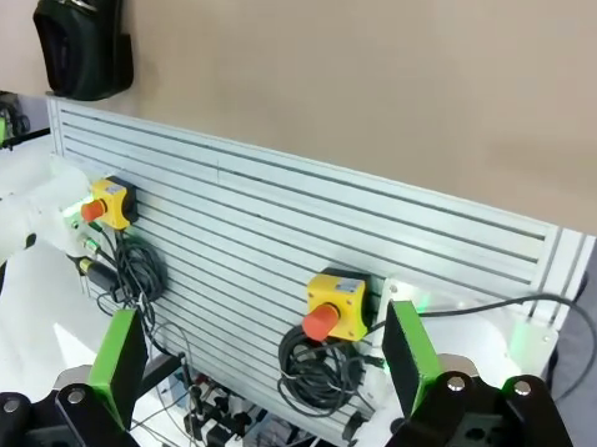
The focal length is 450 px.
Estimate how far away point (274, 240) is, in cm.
68.4
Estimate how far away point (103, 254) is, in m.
0.928
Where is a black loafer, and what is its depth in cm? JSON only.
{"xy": [86, 46], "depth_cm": 46.8}
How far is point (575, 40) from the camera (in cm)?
25.4
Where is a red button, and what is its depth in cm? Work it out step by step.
Pixel: (316, 326)
Opposite edges: (307, 336), (335, 307)
Span in the image = √((335 − 307)² + (336 − 307)²) = 40 px
Actual span ≈ 5.1 cm
Distance from the camera = focal length × actual span / span in the image = 450 × 5.1 / 40 = 57.4 cm
